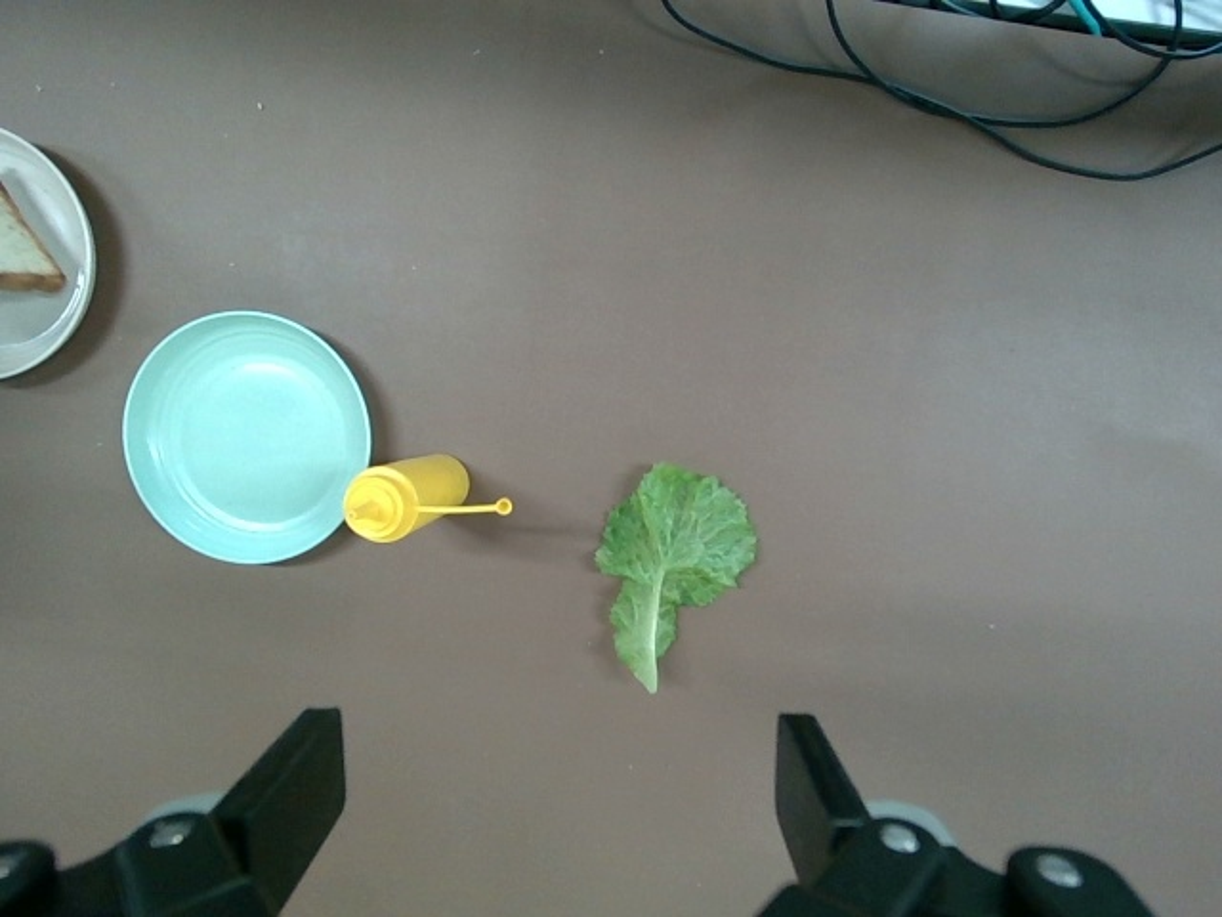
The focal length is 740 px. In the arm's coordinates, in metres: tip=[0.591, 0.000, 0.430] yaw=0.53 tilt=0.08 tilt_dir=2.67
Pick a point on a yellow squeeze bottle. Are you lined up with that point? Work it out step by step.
Yellow squeeze bottle: at (396, 497)
Going straight down, the gripper lands at: (620, 509)
Error right in the image ≈ -0.131 m
Error up in the image ≈ 0.025 m
Image right, in the arm's axes = (cos(yaw), sin(yaw)) = (cos(0.53), sin(0.53)) = (0.863, 0.506)
Image up, in the arm's axes = (-sin(yaw), cos(yaw)) = (-0.506, 0.863)
Move = error right * image right + error up * image up = -0.131 * (0.863, 0.506) + 0.025 * (-0.506, 0.863) = (-0.126, -0.045) m
New position = tip + move = (0.591, 0.000) + (-0.126, -0.045) = (0.465, -0.045) m
Distance to move = sqrt((-0.126)^2 + (-0.045)^2) = 0.134 m
Lined up (within 0.02 m)? 0.134 >= 0.02, so no
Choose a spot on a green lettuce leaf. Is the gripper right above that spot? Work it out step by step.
Green lettuce leaf: at (680, 535)
Going straight down, the gripper lands at: (620, 509)
Error right in the image ≈ 0.048 m
Error up in the image ≈ -0.020 m
Image right, in the arm's axes = (cos(yaw), sin(yaw)) = (cos(0.53), sin(0.53)) = (0.863, 0.506)
Image up, in the arm's axes = (-sin(yaw), cos(yaw)) = (-0.506, 0.863)
Move = error right * image right + error up * image up = 0.048 * (0.863, 0.506) + (-0.020) * (-0.506, 0.863) = (0.052, 0.007) m
New position = tip + move = (0.591, 0.000) + (0.052, 0.007) = (0.643, 0.007) m
Distance to move = sqrt(0.052^2 + 0.007^2) = 0.052 m
Lined up (within 0.02 m)? 0.052 >= 0.02, so no
